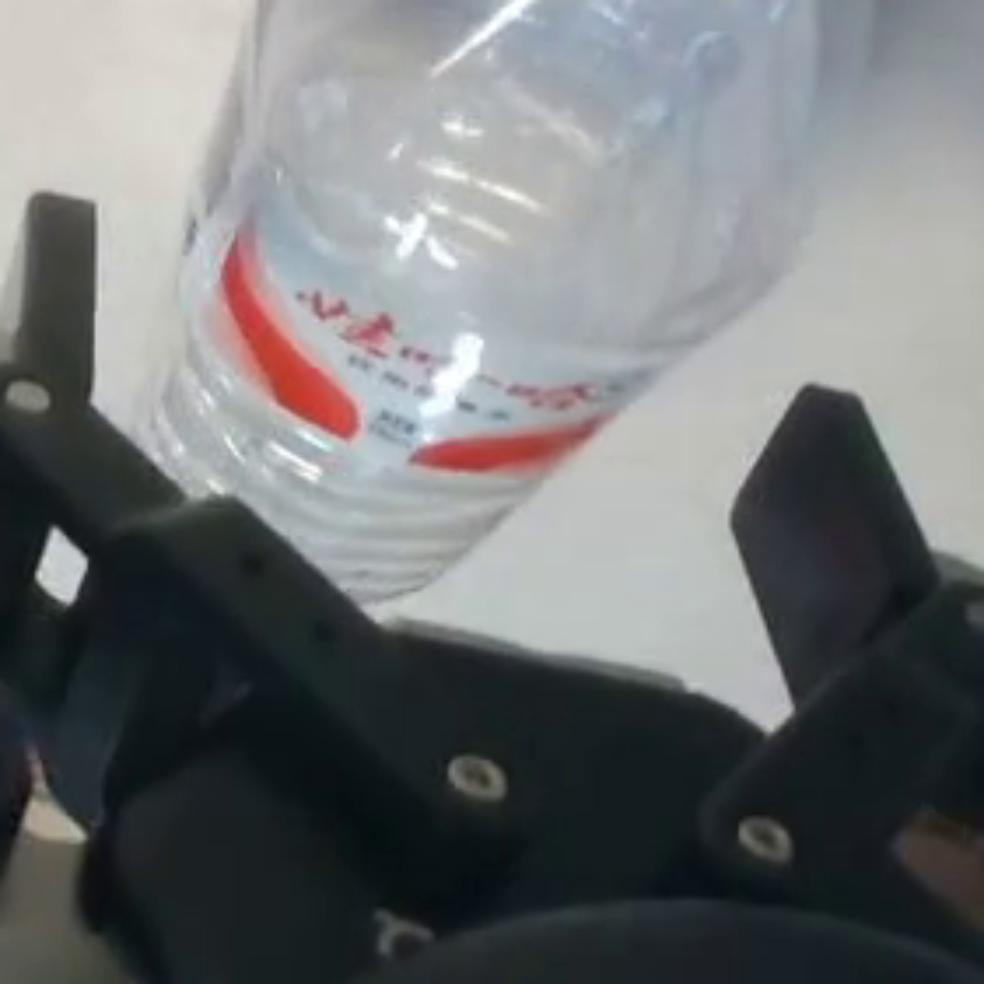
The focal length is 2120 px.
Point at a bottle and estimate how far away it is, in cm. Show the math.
Pixel: (509, 169)
Edge pixels: (259, 4), (804, 226)
Span in the image = sqrt((804 - 259)**2 + (226 - 4)**2) = 588 px
Physical span ~ 6.2 cm
Distance = focal length * physical span / span in the image = 2120 * 6.2 / 588 = 22.4 cm
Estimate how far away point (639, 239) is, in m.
0.213
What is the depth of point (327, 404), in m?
0.266
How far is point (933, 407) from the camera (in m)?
0.369
